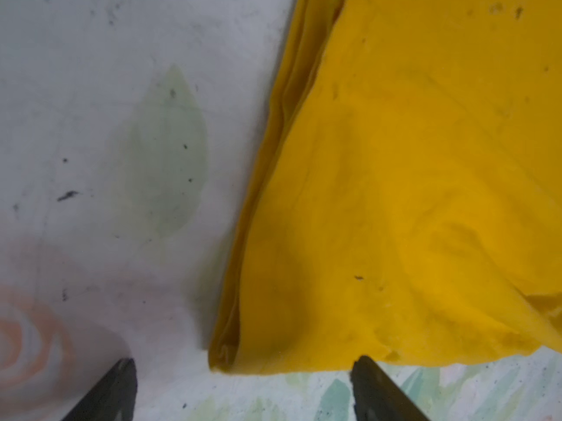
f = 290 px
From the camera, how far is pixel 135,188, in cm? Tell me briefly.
The depth of pixel 135,188 is 8.1 centimetres.
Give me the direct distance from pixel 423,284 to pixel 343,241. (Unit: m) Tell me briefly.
A string stretched from pixel 423,284 to pixel 343,241 would measure 0.057 metres.
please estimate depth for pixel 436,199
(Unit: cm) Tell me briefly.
The estimated depth of pixel 436,199 from the camera is 13.8 centimetres.
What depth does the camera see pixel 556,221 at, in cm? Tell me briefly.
Pixel 556,221 sits 19.0 centimetres from the camera.
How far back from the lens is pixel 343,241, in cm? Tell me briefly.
Pixel 343,241 appears at a camera distance of 11.7 centimetres.
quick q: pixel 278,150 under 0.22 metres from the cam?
yes
